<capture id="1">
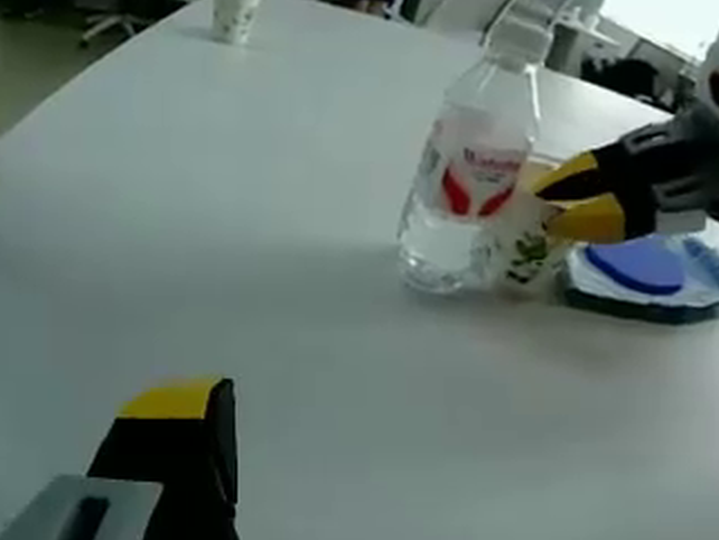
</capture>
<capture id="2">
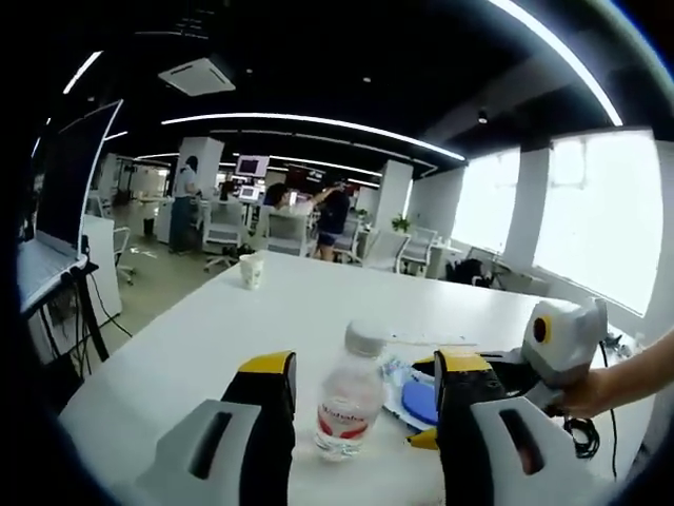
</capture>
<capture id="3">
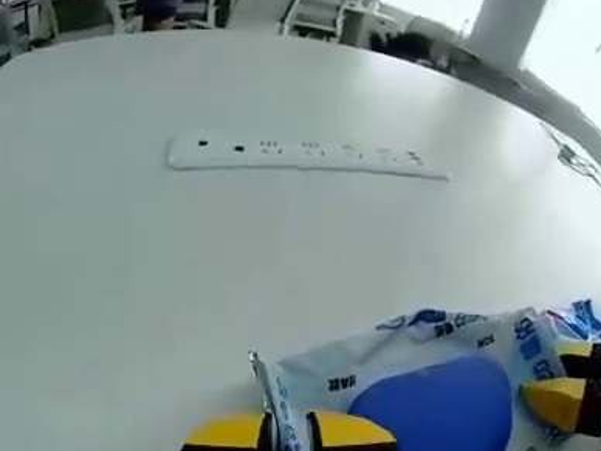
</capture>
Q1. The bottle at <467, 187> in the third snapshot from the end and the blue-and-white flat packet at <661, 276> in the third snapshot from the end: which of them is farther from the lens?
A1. the blue-and-white flat packet

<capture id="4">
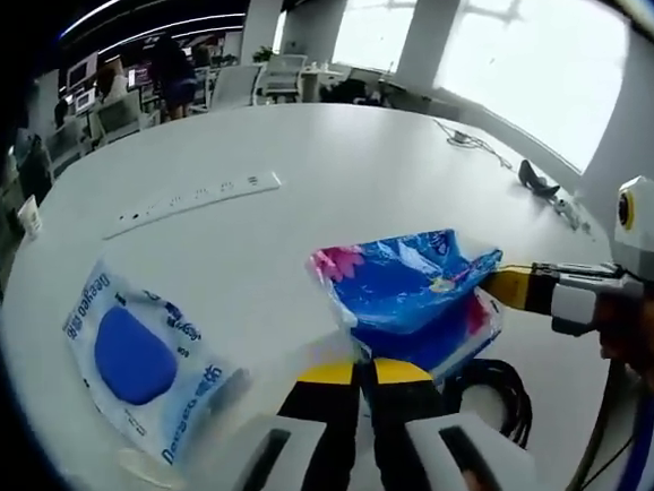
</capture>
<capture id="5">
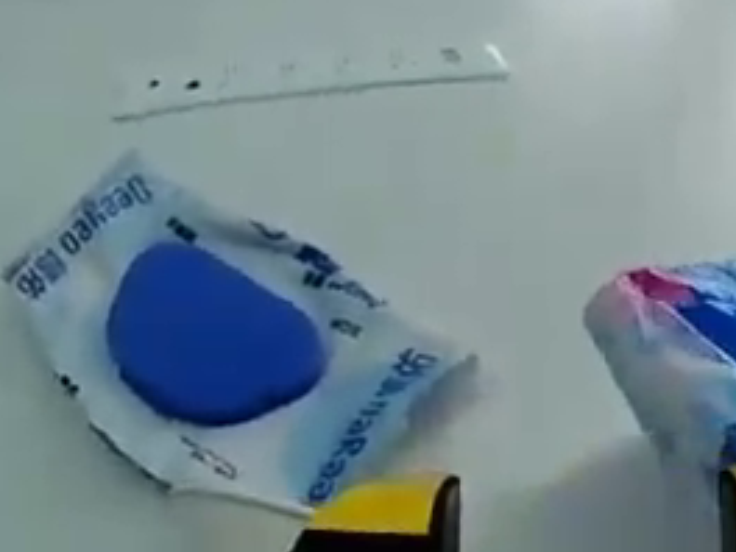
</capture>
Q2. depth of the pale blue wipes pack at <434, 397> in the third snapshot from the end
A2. ~14.3 cm

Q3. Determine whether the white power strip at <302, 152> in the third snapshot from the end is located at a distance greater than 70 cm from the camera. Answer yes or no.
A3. no

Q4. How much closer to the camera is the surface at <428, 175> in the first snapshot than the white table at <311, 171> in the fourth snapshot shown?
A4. 12.5 cm

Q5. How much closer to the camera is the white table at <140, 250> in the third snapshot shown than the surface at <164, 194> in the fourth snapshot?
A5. 12.9 cm

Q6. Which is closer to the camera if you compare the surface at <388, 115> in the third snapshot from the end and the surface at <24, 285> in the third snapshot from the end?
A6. the surface at <24, 285> in the third snapshot from the end

